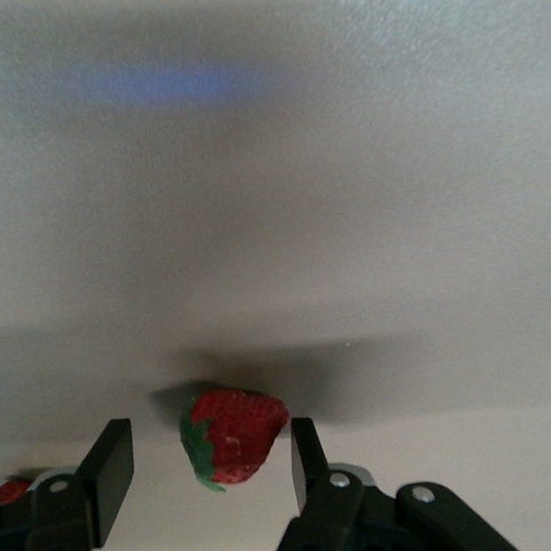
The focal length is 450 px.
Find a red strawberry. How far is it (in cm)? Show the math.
Location: (232, 434)
Edge pixels: (198, 480), (250, 391)
Apparent span = √((250 - 198)² + (480 - 391)²) = 103 px
True span ≈ 3.4 cm
Depth = focal length · true span / apparent span = 450 · 3.4 / 103 = 14.9 cm
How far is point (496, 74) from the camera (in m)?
0.111
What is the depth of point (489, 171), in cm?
12.3
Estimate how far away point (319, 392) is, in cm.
16.3
